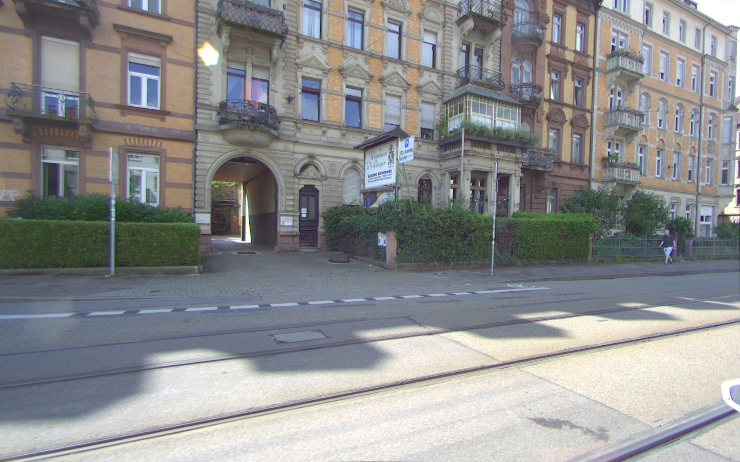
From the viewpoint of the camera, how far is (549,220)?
16398 millimetres

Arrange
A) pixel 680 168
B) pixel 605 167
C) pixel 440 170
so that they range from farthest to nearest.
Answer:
pixel 680 168 > pixel 605 167 > pixel 440 170

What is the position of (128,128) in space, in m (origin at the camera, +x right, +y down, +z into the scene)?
(-9.22, -3.83, 14.30)

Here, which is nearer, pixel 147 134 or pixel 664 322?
pixel 664 322

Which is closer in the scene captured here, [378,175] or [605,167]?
[378,175]

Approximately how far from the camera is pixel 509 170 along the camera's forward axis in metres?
20.8

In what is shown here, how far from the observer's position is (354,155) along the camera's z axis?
1851cm

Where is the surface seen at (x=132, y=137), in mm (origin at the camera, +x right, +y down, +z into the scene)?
(-9186, -3538, 14473)

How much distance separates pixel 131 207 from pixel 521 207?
69.2 ft

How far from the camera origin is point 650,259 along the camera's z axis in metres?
19.1

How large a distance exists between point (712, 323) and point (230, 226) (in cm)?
4179

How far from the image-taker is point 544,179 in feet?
78.0

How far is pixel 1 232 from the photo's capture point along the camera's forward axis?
343 inches

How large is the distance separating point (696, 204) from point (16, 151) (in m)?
46.6

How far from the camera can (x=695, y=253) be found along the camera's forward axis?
73.0ft

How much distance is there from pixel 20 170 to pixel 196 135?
18.9 ft

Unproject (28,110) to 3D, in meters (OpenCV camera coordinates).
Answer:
(-11.21, -3.87, 12.36)

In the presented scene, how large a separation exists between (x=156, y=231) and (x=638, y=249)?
72.1 ft

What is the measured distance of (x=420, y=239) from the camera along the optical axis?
13.4 m

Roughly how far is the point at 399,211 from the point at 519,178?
14.4 meters

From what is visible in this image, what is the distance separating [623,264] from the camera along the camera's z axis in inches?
644

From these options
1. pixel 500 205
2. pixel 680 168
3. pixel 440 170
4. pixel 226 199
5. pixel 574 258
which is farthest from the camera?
pixel 226 199
